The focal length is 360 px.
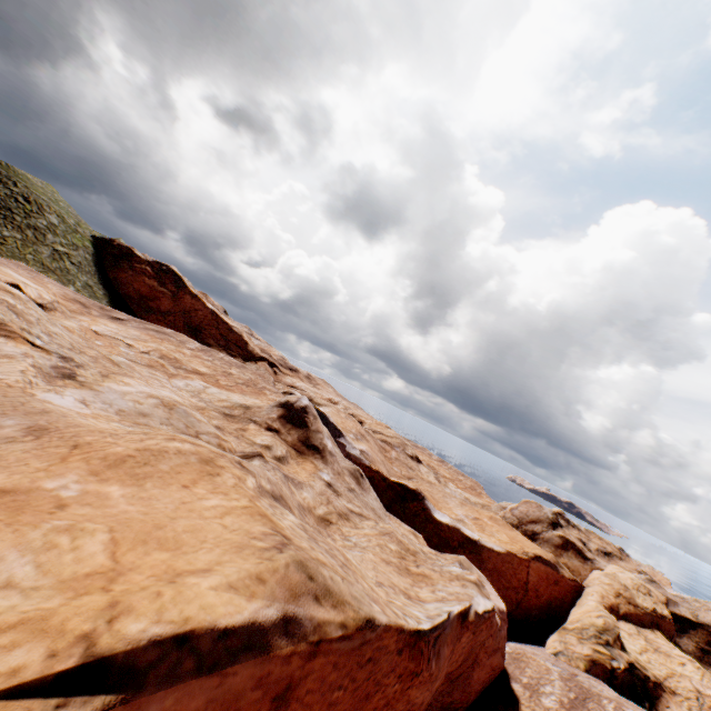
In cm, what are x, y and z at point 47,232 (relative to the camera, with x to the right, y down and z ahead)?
(-3211, -1279, 3703)

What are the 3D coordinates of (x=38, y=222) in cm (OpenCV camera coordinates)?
(-3287, -1376, 3684)

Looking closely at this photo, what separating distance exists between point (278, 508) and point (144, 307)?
43.2 m

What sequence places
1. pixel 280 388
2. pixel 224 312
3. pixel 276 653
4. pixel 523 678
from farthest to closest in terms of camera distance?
pixel 224 312 → pixel 280 388 → pixel 523 678 → pixel 276 653

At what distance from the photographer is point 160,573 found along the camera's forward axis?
541 centimetres

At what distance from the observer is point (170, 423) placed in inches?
547

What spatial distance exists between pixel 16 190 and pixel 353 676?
5207cm

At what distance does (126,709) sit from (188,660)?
0.67 meters

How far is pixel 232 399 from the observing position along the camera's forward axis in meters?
24.0

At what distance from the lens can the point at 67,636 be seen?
163 inches

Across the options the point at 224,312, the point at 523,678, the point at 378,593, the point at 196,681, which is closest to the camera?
the point at 196,681

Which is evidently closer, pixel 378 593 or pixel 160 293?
pixel 378 593

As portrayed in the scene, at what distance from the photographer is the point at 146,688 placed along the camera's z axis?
4.02 metres

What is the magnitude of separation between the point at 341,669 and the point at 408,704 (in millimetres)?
4311

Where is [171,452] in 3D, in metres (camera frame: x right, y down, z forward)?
(-4.78, 2.53, 9.25)

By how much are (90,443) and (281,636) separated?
6308 mm

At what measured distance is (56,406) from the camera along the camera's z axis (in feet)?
33.5

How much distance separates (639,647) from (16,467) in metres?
36.4

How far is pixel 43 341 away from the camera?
1388 centimetres

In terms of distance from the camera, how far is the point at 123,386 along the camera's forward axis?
1434cm

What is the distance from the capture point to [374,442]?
38094 mm

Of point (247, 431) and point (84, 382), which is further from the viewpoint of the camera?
point (247, 431)

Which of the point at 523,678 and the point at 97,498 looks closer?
the point at 97,498
